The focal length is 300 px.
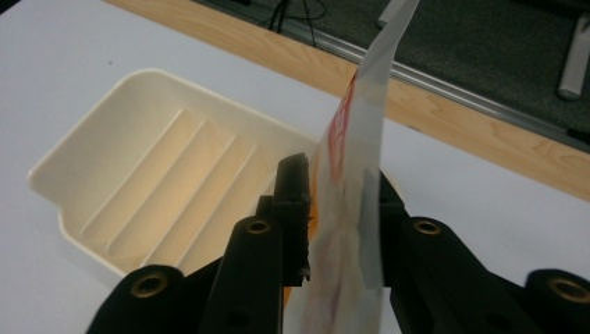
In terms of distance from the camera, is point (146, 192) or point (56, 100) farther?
point (56, 100)

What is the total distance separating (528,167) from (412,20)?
4.291 feet

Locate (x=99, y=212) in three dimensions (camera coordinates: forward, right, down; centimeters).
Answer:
(22.4, -14.5, 3.4)

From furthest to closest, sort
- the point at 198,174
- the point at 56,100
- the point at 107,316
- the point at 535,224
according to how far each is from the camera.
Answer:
the point at 56,100, the point at 535,224, the point at 198,174, the point at 107,316

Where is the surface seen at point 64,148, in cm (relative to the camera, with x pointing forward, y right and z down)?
(21.8, -16.7, -1.3)

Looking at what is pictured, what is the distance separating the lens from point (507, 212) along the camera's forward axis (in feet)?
0.979

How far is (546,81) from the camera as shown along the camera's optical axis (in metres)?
1.275

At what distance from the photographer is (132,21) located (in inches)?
15.79

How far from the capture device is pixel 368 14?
4.591 feet

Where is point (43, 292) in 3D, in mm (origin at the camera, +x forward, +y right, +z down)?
(257, -215, 108)

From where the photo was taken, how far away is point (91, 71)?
0.363 meters

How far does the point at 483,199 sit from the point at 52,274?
0.410m

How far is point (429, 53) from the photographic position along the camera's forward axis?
52.26 inches

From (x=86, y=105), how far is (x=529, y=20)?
1853 millimetres

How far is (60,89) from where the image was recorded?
13.81 inches

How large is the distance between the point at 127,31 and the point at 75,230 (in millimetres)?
282

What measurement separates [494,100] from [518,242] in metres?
1.169

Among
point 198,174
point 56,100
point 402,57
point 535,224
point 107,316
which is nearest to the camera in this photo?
point 107,316

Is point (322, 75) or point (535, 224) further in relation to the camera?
point (322, 75)

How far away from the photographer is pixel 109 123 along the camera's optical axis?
0.241m

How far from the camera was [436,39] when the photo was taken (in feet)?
4.475

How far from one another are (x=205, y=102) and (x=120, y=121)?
72mm

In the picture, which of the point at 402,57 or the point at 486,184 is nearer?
the point at 486,184
